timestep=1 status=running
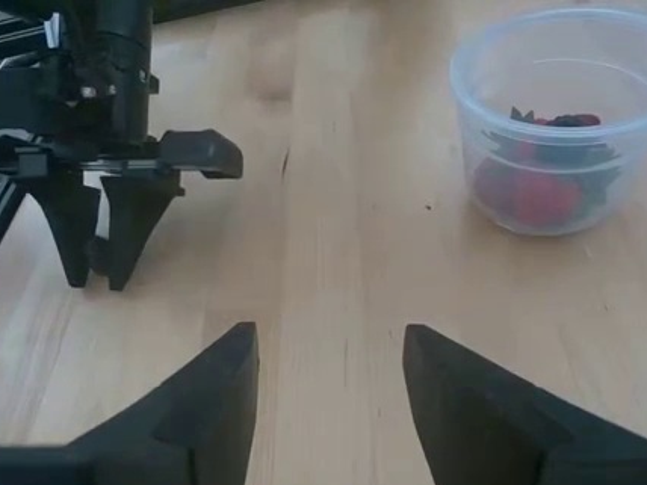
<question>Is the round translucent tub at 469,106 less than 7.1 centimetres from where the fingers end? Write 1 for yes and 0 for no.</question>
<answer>0</answer>
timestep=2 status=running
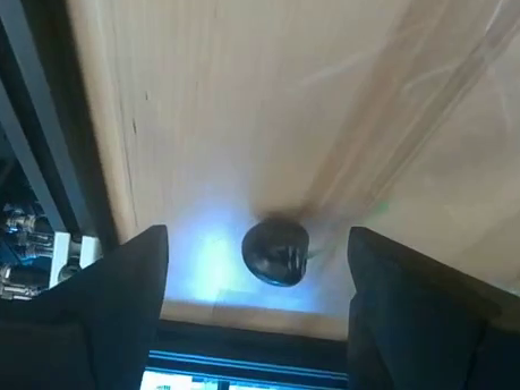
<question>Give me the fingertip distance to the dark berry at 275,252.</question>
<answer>~1.6 centimetres</answer>
